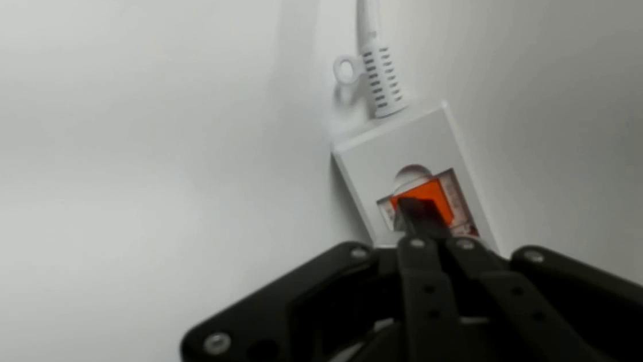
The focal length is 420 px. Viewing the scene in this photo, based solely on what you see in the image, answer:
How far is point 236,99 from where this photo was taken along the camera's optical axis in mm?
198

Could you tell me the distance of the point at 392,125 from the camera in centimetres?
18.7

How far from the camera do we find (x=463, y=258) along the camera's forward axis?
0.119 m

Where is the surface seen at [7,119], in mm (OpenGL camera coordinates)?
(-143, 28, -199)

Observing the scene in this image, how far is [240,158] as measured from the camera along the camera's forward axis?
0.670 feet

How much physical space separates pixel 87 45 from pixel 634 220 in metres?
0.283

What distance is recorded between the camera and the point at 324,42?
0.635 ft

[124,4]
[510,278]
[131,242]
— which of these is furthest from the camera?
[131,242]

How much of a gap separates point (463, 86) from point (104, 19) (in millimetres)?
167

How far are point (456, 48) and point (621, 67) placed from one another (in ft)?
0.271

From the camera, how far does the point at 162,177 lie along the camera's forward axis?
0.676ft

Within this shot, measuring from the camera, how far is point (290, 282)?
0.107 metres

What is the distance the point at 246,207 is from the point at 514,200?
5.41 inches

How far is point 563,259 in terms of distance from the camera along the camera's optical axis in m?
0.117

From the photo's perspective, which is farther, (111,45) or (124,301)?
(124,301)

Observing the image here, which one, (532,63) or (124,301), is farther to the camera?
(124,301)

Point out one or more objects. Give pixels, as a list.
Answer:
- extension cord (387, 152)

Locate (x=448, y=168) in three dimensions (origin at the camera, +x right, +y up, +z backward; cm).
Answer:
(5.8, 0.6, -18.9)
